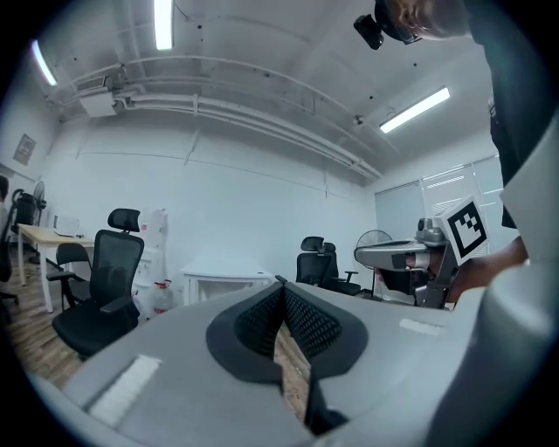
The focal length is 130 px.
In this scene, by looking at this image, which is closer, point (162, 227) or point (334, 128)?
point (162, 227)

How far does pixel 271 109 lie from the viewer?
198.8 cm

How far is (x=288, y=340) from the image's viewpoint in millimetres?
1136

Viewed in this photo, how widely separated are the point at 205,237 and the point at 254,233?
2.084 feet

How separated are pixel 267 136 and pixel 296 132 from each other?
0.622m

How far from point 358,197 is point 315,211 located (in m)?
1.386

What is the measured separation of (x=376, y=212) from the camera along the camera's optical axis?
260.3cm

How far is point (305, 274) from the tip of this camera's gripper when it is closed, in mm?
1408

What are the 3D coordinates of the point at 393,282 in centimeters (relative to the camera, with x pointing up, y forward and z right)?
(-9.2, 15.3, 17.2)

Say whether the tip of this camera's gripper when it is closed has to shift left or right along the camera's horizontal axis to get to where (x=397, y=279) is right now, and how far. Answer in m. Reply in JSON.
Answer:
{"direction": "right", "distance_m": 0.165}

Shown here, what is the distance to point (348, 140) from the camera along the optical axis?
248.4 cm

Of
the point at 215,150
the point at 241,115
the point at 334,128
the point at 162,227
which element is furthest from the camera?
the point at 334,128

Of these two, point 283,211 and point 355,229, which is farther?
point 355,229

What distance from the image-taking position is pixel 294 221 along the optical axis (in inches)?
80.13

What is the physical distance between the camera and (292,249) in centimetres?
195.4

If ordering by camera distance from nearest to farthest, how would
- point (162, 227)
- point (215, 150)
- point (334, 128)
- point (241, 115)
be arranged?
point (162, 227), point (241, 115), point (215, 150), point (334, 128)

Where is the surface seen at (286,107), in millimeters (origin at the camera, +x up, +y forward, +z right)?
(2084, 1971, 125)

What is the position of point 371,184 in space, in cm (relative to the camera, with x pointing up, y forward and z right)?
(89.1, 274.3, 219.6)

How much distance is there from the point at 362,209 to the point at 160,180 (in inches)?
149.56

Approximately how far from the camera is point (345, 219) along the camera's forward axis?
249.6 centimetres

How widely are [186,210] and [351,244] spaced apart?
2887 mm

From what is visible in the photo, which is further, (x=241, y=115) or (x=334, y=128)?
(x=334, y=128)

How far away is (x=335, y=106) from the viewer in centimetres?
183.8

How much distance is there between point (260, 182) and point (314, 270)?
1400 millimetres

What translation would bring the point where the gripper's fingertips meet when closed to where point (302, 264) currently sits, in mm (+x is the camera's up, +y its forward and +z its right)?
(-405, 1237, 230)

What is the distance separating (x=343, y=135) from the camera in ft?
8.065

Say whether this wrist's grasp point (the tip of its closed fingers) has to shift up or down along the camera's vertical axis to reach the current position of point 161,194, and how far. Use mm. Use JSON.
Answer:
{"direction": "up", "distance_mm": 404}
